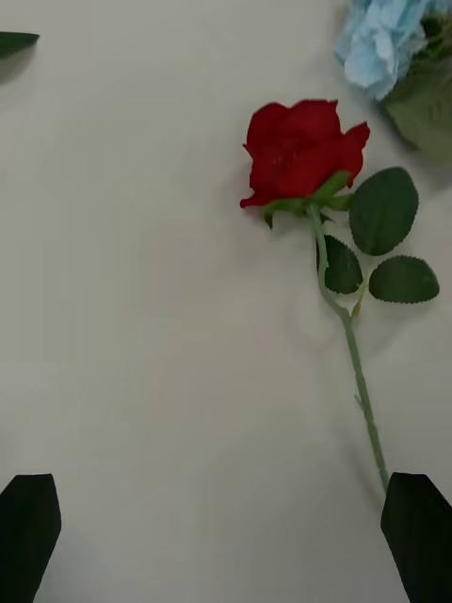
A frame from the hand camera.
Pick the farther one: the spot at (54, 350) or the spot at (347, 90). The spot at (347, 90)
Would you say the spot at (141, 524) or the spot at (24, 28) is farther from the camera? The spot at (24, 28)
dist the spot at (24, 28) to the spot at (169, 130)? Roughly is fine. Roughly 0.14 m
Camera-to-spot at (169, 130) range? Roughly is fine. Roughly 0.29 m
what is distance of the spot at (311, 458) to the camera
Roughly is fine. Roughly 0.26 m
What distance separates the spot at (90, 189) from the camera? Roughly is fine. Roughly 0.27 m
